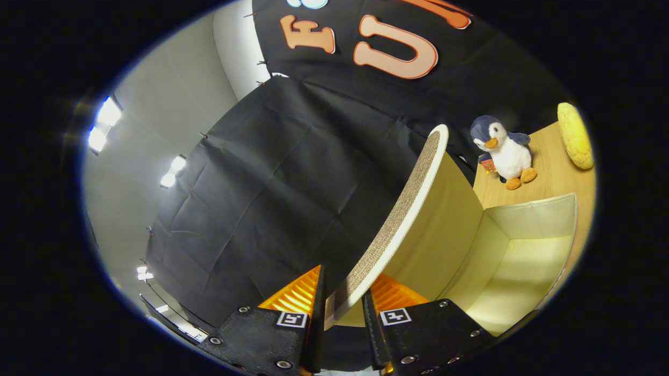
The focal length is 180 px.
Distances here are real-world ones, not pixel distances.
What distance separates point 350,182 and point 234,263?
75.2 cm

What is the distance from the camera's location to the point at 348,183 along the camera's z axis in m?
0.830

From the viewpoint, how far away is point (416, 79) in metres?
0.514

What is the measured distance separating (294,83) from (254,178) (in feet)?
2.487

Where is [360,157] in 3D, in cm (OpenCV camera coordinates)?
(12.7, -17.2, 85.9)

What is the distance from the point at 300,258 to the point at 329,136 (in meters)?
0.700

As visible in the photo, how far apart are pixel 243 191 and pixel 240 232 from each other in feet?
0.771

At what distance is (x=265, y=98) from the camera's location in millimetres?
1005

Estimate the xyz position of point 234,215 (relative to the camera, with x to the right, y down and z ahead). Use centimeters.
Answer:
(-51.0, 15.5, 78.7)

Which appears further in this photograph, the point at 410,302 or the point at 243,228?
the point at 243,228

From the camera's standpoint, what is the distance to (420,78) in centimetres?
49.5

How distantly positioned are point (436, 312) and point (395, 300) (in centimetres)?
2.9

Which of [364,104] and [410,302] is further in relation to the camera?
[364,104]

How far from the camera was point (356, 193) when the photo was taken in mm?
818

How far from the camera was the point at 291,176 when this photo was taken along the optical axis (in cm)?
84.8

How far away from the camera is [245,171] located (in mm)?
860

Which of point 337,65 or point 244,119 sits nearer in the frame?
point 337,65

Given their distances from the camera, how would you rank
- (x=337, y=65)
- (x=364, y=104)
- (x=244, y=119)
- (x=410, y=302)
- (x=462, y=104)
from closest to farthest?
(x=410, y=302) < (x=462, y=104) < (x=337, y=65) < (x=364, y=104) < (x=244, y=119)

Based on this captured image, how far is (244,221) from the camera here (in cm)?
77.8

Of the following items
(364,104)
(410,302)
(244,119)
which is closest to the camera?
(410,302)

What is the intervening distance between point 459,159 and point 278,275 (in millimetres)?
1101

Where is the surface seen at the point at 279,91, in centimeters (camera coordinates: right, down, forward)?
(-38.2, -76.5, 100.3)

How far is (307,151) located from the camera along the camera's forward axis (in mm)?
880
